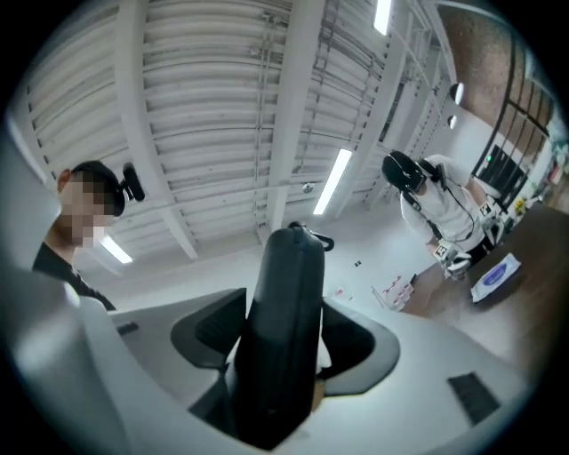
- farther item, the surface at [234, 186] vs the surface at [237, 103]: the surface at [234, 186]
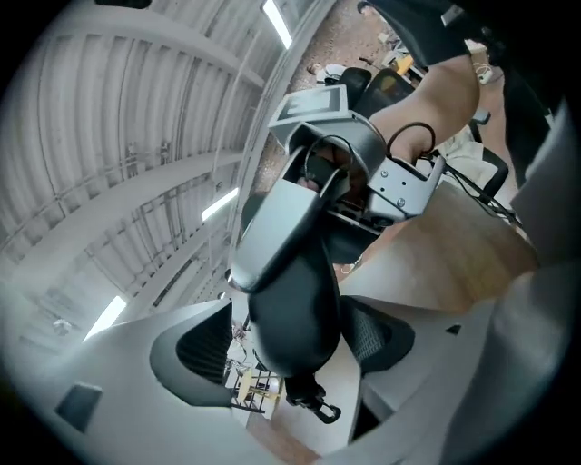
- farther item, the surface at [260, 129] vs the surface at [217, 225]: the surface at [217, 225]
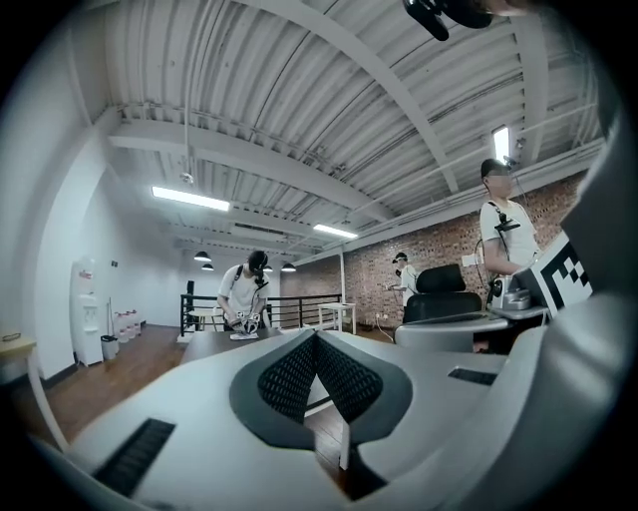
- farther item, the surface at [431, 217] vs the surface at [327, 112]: the surface at [431, 217]
